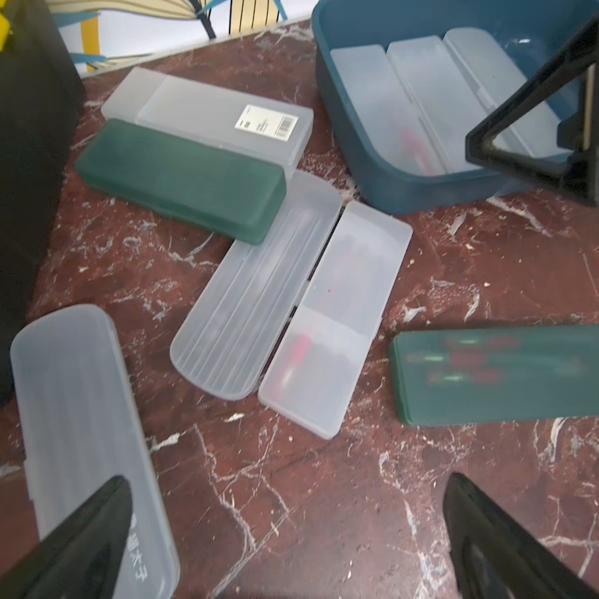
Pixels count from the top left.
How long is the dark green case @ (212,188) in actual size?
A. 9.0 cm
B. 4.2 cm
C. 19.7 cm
C.

